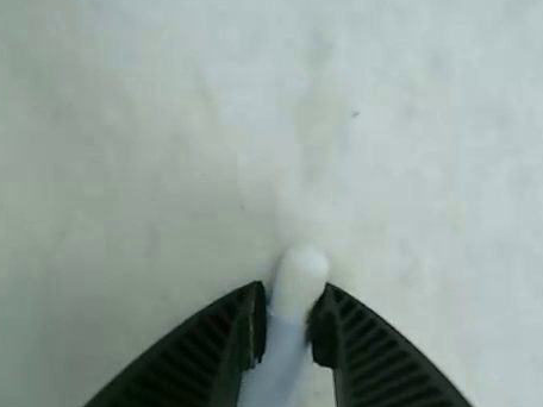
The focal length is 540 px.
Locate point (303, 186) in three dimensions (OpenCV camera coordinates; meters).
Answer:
(0.008, -0.004, 0.130)

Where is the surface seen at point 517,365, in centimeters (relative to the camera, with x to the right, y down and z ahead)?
(6.0, 4.0, 12.7)

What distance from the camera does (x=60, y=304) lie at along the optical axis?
146 mm

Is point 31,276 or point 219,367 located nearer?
point 219,367

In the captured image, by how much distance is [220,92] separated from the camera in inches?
5.13

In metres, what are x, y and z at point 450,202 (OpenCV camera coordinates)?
(0.042, 0.000, 0.124)

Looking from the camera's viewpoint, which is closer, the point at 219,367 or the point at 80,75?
the point at 219,367

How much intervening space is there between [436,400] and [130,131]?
0.306 feet

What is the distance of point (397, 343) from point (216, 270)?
5.0 cm

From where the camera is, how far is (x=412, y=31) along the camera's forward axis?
0.121 m

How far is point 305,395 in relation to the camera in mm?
133

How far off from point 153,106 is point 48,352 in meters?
0.073

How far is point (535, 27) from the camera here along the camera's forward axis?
116mm

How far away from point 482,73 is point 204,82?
0.212 feet

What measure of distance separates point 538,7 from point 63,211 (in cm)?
12.3

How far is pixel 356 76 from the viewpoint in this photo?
0.408 ft

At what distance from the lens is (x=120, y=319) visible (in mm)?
143

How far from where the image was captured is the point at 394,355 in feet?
0.347

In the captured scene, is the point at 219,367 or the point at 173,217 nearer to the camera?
the point at 219,367

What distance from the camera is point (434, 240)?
0.414ft
